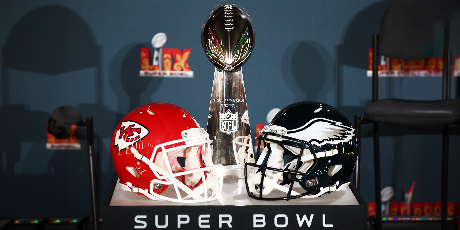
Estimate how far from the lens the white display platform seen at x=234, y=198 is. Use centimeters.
130.1

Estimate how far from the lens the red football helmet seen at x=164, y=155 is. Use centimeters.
125.5

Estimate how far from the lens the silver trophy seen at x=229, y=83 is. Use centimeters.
150.9

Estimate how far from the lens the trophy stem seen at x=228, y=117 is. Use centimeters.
150.5

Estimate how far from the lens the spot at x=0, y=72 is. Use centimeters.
200.7

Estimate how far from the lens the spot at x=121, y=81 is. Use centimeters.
205.0

